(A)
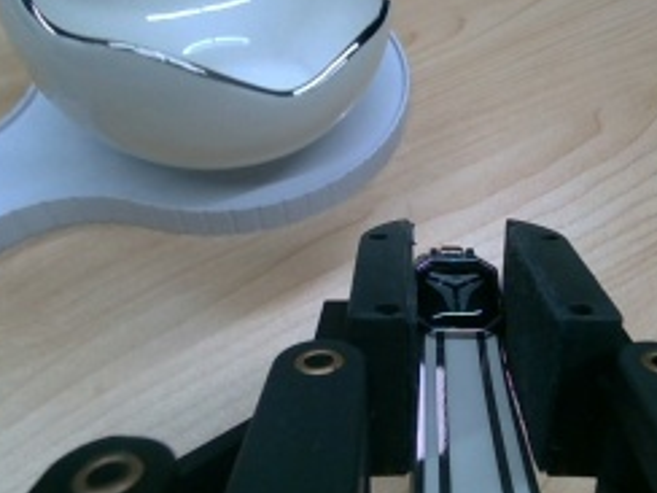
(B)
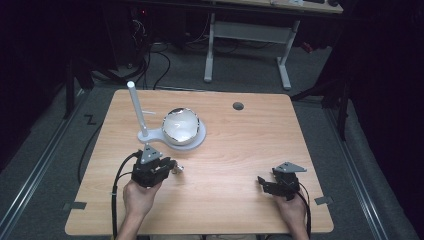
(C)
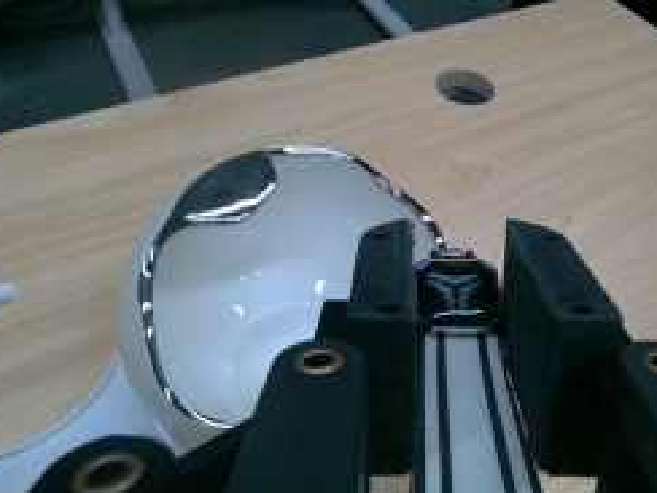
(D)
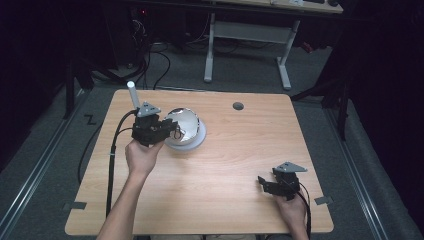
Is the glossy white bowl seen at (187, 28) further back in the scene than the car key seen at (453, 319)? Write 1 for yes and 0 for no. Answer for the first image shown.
1

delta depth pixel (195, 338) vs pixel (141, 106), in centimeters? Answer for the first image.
3.4

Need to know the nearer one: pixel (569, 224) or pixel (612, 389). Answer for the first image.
pixel (612, 389)

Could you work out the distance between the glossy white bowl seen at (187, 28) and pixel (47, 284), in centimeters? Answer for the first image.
12.4

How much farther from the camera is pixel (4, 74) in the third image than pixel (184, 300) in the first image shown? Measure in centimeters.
131.2

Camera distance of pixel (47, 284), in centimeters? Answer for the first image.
23.3

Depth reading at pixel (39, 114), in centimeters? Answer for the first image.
26.5

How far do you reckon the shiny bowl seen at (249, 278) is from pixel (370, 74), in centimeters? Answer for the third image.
26.1

